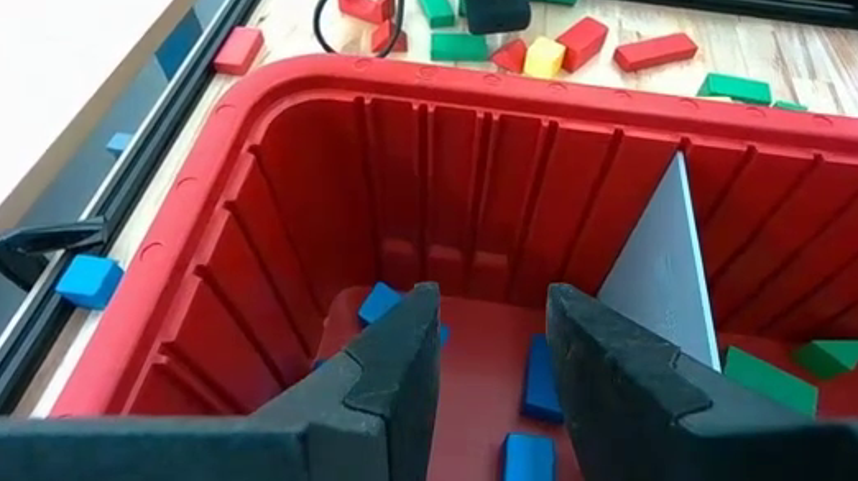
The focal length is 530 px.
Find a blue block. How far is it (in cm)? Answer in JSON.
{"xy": [87, 283], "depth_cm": 37.6}
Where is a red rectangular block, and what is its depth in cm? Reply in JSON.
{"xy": [658, 51], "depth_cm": 57.6}
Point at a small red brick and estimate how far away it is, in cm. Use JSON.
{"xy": [581, 38], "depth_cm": 57.0}
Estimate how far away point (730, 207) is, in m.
0.29
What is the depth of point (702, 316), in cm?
20.8
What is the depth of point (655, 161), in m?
0.27
